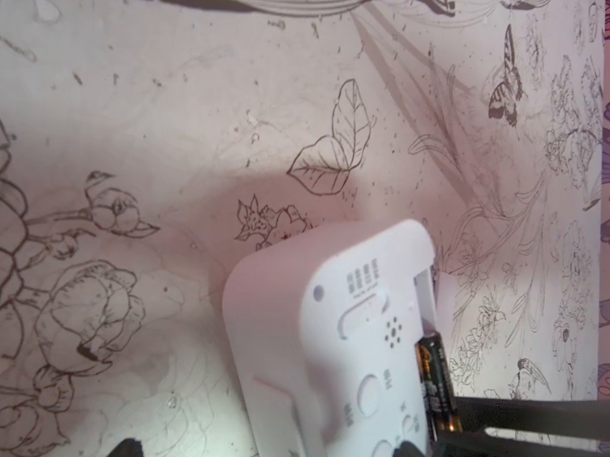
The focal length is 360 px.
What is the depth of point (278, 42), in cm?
15.0
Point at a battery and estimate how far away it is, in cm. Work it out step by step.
Position in the image: (437, 389)
Opposite edges: (428, 334), (445, 431)
Apparent size = √((445 − 428)² + (431 − 334)²) = 98 px
Physical size ≈ 3.6 cm
Depth = focal length × physical size ÷ apparent size = 360 × 3.6 ÷ 98 = 13.2 cm
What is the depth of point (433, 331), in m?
0.138
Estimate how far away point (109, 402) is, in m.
0.111
